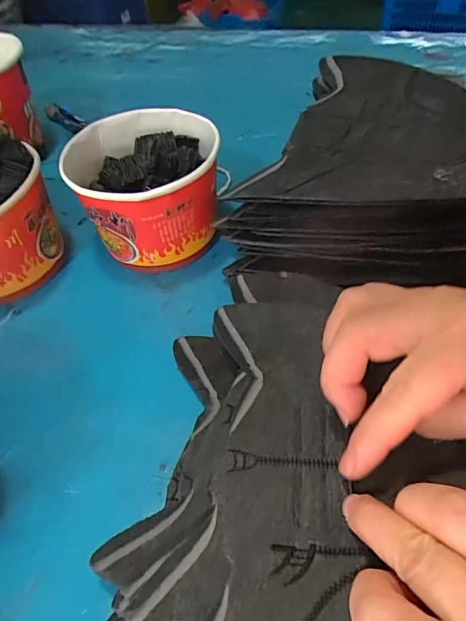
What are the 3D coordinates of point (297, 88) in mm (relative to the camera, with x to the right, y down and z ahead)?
(100, -347, 733)

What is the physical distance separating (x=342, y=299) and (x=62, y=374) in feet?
0.67

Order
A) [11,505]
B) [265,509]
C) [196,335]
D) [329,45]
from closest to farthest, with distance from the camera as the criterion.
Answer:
[265,509], [11,505], [196,335], [329,45]

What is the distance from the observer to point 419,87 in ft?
1.18

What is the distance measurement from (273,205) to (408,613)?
22.1 centimetres

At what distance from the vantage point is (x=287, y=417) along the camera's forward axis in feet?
0.81

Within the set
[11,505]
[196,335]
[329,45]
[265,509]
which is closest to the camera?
[265,509]

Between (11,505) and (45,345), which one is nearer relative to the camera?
(11,505)

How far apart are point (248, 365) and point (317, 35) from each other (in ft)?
1.92

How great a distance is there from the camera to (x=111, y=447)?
28.8 cm

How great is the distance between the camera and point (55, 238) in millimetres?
380

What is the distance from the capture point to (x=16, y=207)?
326mm

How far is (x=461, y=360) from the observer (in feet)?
0.63

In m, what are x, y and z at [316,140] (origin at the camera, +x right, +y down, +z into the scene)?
(0.058, -0.117, 0.324)

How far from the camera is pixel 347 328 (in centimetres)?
22.0

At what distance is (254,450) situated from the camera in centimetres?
23.8

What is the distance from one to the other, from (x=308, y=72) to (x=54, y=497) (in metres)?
0.67

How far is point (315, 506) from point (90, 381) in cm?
17.8

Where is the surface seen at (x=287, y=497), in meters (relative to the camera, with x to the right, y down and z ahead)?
(0.026, 0.089, 0.223)

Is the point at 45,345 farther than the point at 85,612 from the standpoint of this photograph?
Yes

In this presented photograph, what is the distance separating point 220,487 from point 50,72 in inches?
26.73

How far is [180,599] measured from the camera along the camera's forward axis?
0.663 ft

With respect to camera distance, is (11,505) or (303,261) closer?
(11,505)
